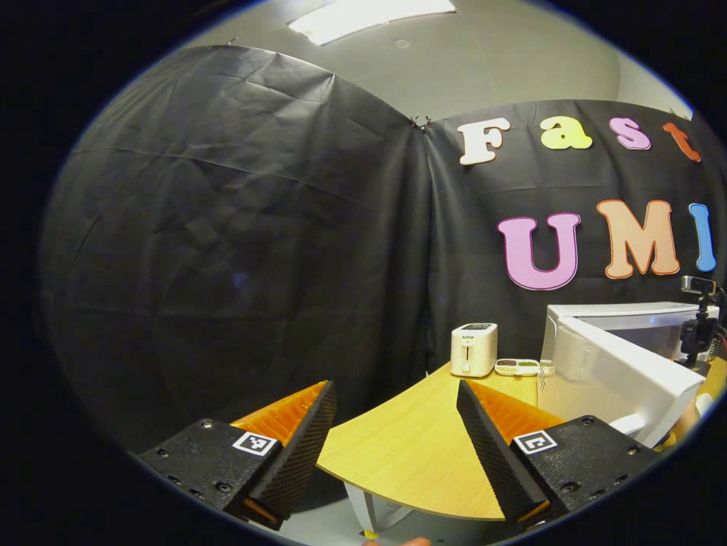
1. Depth comparison between the toaster at pixel x=473, y=349 and the table at pixel x=410, y=447: which is farther?
The toaster is further.
2. Depth comparison between the small tray at pixel x=518, y=368 and the point at x=450, y=177: which is farther?
The point at x=450, y=177 is further.
3. Depth comparison between the point at x=417, y=293 and the point at x=432, y=434: which is farther?
The point at x=417, y=293 is further.
4. Depth comparison between the point at x=301, y=308 and the point at x=551, y=239: which is farther?
The point at x=551, y=239 is further.
